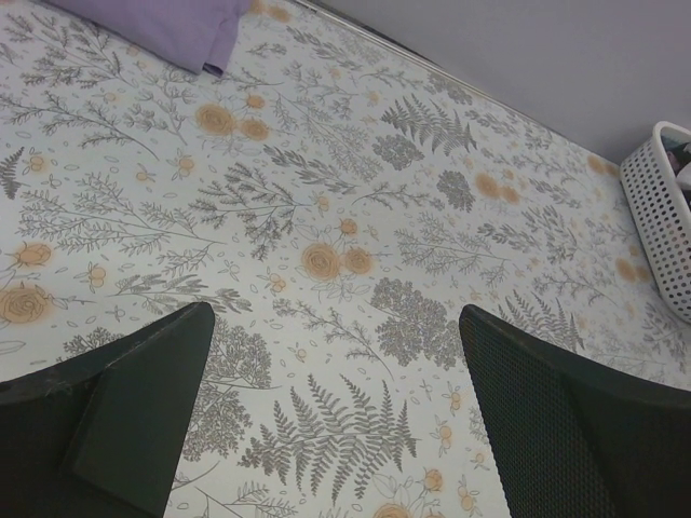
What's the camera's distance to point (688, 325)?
637 mm
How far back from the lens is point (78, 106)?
375 mm
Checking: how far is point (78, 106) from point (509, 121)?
585 mm
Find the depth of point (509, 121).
662 mm
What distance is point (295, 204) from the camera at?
428 mm
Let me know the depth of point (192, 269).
358 mm
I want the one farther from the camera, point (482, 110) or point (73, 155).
Point (482, 110)
